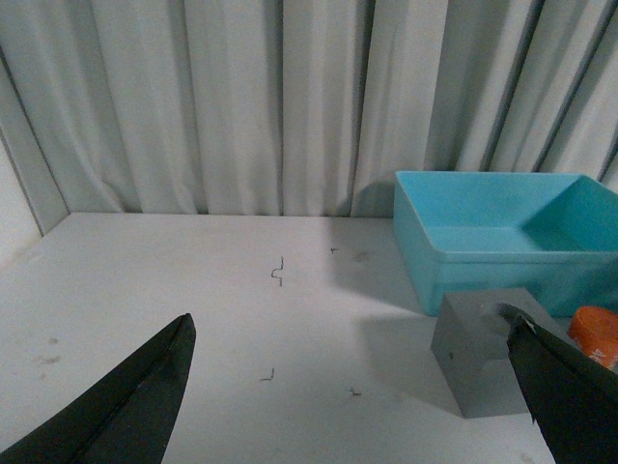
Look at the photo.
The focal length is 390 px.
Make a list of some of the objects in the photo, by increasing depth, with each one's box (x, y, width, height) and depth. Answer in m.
- gray cube: [432, 288, 138, 130], 0.339 m
- orange cup: [568, 306, 50, 63], 0.354 m
- gray curtain: [0, 0, 618, 217], 0.567 m

